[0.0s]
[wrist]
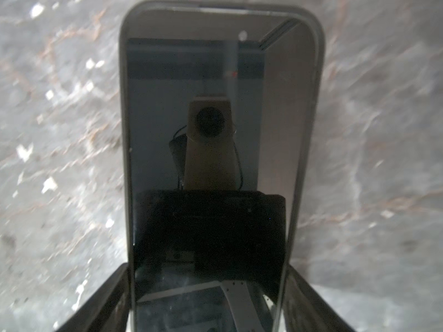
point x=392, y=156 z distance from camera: 8.4 cm
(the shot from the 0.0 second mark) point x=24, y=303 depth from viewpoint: 13.7 cm
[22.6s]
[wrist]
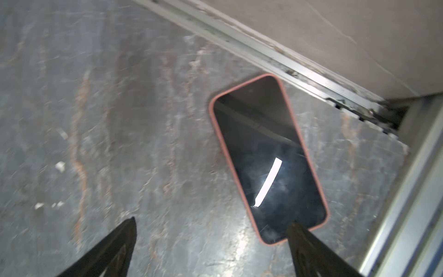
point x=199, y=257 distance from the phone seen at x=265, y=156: 12.4 cm
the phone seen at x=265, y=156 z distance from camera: 15.3 cm
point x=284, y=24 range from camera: 17.5 cm
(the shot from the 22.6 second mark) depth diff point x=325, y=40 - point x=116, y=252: 9.3 cm
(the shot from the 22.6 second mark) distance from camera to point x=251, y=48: 20.4 cm
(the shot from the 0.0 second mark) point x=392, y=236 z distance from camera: 9.1 cm
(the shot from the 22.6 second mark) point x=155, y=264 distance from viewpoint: 16.7 cm
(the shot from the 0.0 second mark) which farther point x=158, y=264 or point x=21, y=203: Point x=21, y=203
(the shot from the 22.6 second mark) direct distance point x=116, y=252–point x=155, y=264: 11.9 cm
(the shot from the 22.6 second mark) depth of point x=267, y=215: 15.5 cm
